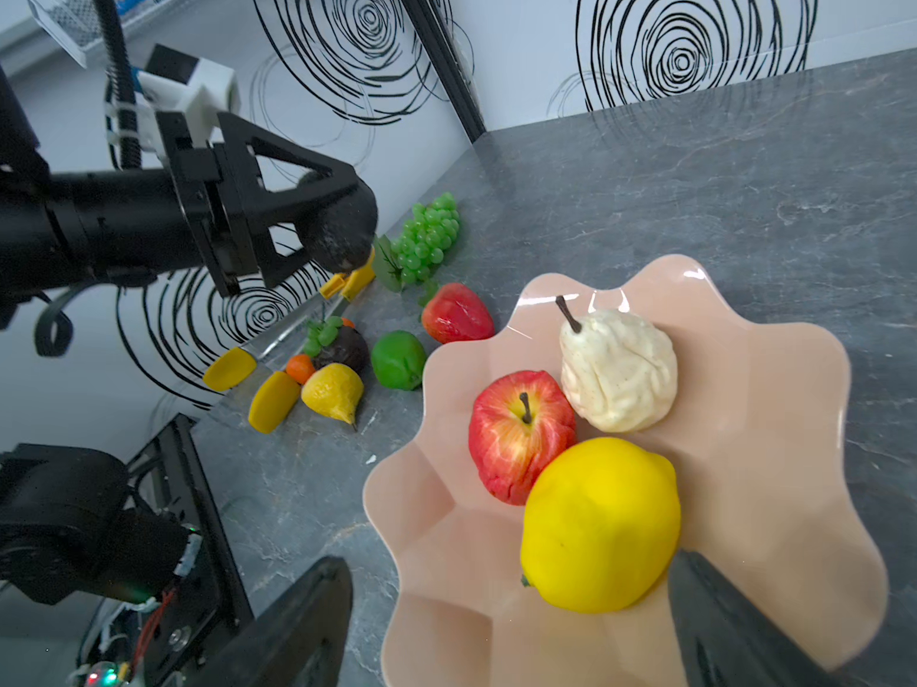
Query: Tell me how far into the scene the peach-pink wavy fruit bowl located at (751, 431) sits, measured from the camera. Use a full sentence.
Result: From the lens, the peach-pink wavy fruit bowl located at (751, 431) is about 0.204 m away.
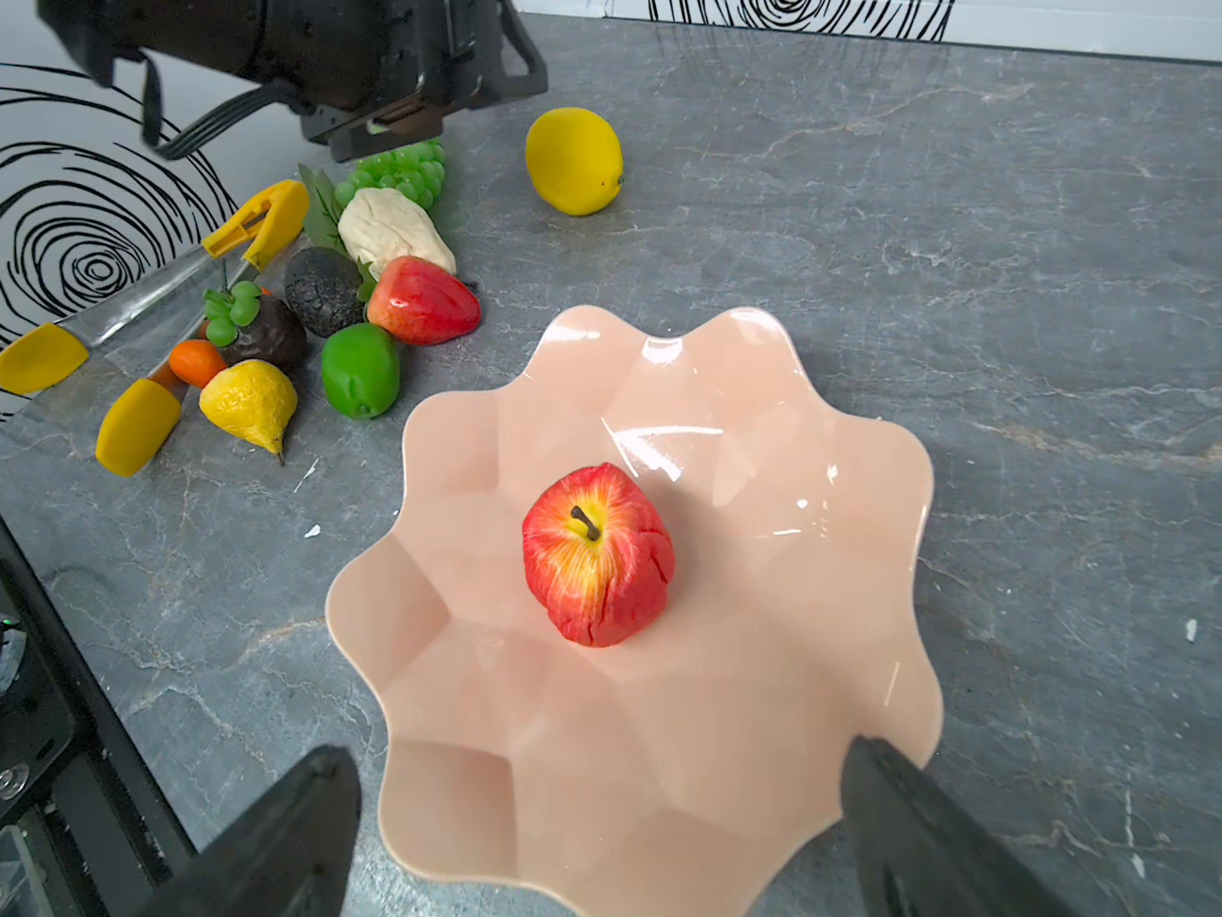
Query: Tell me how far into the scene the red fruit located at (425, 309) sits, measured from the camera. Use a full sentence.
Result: From the lens, the red fruit located at (425, 309) is about 0.394 m away.
